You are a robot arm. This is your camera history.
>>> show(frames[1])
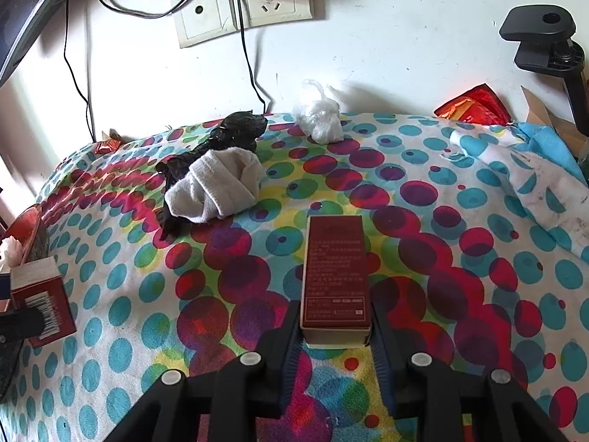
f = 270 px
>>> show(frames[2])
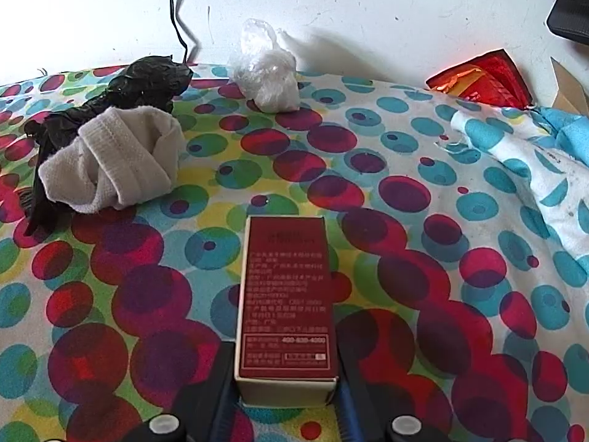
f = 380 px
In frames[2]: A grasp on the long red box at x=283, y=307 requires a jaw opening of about 2.9 centimetres.
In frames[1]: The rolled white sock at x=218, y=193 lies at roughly 15.8 centimetres from the camera.
